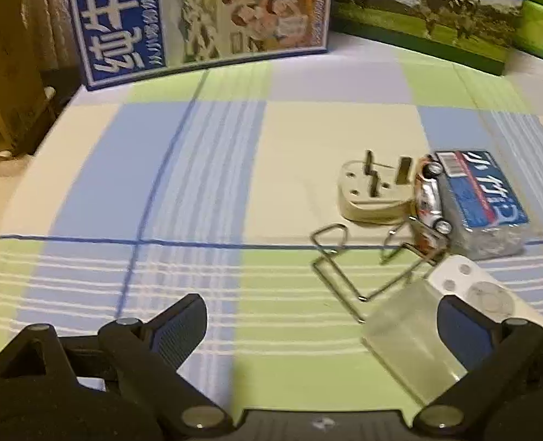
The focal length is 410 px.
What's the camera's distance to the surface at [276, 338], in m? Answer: 0.217 m
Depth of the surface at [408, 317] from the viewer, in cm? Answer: 22.1 cm
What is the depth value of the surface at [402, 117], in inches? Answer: 14.1 in
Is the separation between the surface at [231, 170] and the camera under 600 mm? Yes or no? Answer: Yes
